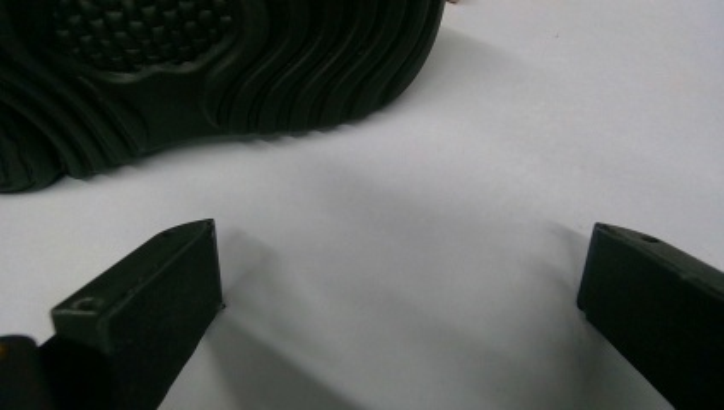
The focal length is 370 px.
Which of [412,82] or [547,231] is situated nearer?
[547,231]

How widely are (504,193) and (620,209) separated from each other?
0.111 feet

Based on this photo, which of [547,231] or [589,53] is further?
[589,53]

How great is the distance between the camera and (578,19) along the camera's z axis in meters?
0.147

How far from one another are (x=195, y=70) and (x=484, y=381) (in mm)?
107

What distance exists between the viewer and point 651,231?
106 mm

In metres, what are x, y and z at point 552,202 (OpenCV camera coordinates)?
(0.057, -0.001, 0.110)

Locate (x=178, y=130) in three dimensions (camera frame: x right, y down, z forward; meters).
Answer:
(-0.053, -0.022, 0.108)

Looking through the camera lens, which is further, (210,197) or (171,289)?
(210,197)

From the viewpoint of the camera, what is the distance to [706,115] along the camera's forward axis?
12.4 centimetres

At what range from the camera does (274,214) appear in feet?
0.356

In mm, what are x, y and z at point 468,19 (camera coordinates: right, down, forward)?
(43, -74, 147)

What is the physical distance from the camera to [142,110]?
101 millimetres

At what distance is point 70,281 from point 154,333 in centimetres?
5.7

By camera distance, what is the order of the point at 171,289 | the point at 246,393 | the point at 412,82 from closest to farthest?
the point at 171,289 → the point at 246,393 → the point at 412,82

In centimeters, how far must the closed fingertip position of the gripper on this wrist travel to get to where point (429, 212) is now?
1.2

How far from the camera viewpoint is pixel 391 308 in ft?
0.316

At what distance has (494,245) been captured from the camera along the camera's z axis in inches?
4.09

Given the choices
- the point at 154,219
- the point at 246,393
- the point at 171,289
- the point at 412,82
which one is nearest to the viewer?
the point at 171,289

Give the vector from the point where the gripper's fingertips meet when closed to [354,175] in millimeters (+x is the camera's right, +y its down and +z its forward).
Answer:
(-11, -16, 2)

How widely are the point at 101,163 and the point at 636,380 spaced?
144 millimetres

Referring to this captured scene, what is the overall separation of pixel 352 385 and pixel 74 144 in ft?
0.321

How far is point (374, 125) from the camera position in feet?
0.403

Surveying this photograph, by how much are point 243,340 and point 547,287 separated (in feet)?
0.263

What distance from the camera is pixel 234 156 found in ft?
0.386

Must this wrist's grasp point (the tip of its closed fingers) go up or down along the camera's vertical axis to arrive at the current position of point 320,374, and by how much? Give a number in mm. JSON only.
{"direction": "down", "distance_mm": 35}

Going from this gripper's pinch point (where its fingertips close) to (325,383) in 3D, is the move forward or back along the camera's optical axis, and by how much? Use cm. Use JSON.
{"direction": "back", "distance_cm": 2.4}
